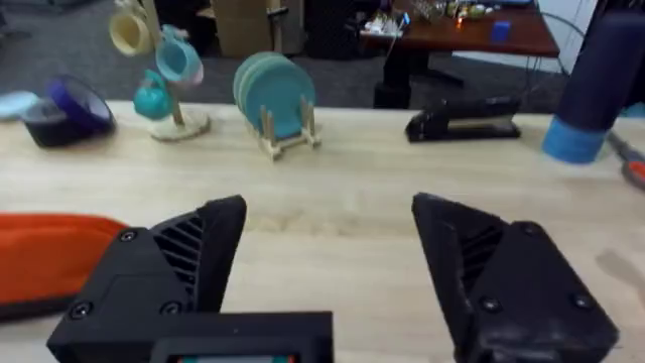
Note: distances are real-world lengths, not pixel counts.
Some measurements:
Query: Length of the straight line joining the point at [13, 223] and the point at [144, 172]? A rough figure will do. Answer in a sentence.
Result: Taking depth into account, the point at [13, 223] and the point at [144, 172] are 21 centimeters apart.
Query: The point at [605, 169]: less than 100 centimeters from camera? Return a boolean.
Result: True
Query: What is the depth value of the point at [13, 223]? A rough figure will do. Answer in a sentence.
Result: Looking through the camera, the point at [13, 223] is about 33 centimeters away.
